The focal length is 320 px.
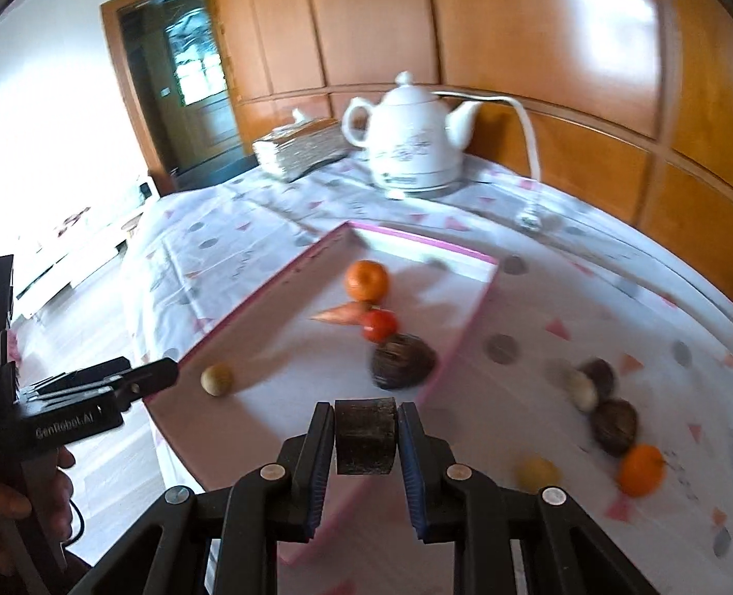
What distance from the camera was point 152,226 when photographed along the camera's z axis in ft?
1.83

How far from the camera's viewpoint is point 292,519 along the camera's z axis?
6.1 centimetres

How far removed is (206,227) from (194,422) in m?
0.41

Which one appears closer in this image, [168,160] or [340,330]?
[340,330]

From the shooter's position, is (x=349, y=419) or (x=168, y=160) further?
(x=168, y=160)

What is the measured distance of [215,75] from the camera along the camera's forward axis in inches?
124.18

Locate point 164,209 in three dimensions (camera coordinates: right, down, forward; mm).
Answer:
(-456, -211, 599)

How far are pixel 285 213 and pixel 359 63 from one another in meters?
0.42

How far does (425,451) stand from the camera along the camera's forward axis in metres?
0.09

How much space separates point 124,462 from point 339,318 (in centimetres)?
100.8

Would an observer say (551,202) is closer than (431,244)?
No

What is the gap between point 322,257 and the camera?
0.35 metres

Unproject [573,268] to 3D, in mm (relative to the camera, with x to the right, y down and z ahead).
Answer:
(221, -36, 287)

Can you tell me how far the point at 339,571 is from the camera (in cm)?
13.6

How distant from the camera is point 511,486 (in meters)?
0.16

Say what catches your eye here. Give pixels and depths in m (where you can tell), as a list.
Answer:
- dark cylindrical chunk (365, 435): 0.104 m
- pink tray (464, 320)

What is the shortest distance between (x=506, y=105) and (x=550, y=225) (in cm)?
20.7

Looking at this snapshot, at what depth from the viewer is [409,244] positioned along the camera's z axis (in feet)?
1.11
